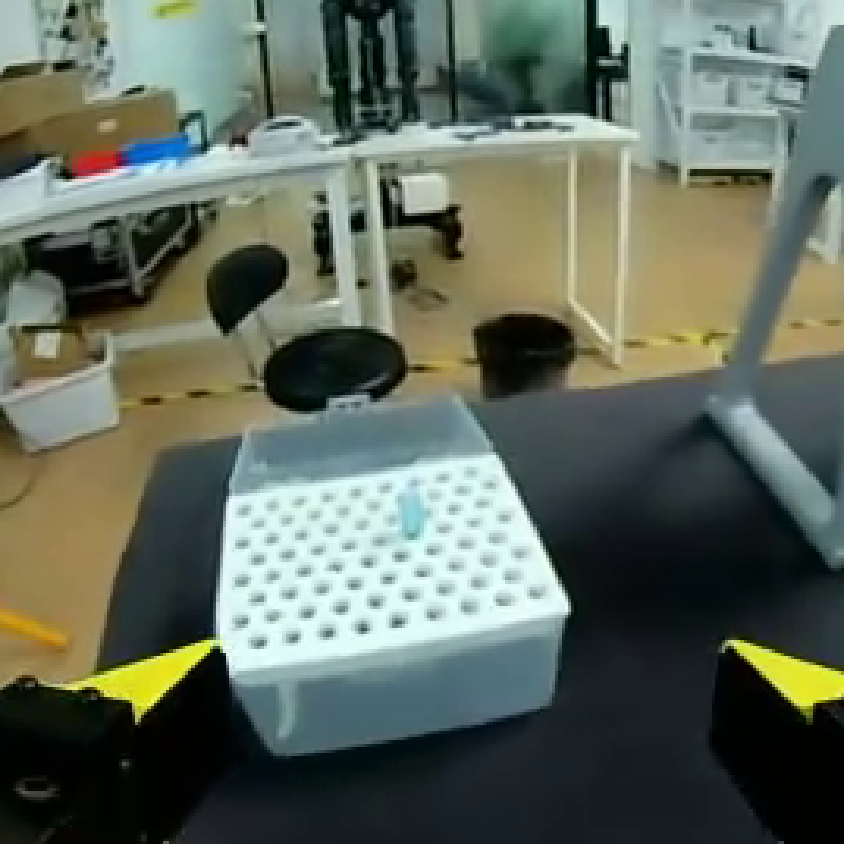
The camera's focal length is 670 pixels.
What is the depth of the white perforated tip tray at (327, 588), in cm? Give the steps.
Actual size ≈ 12.9 cm
Edge pixels: (217, 595), (539, 541)
Size in pixels = √((539 - 217)² + (595 - 541)²) = 326 px
Distance from the camera = focal length × actual size / size in pixels = 670 × 12.9 / 326 = 26.5 cm
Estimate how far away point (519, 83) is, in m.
5.380
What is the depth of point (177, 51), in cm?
464.2
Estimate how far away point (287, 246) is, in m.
3.334
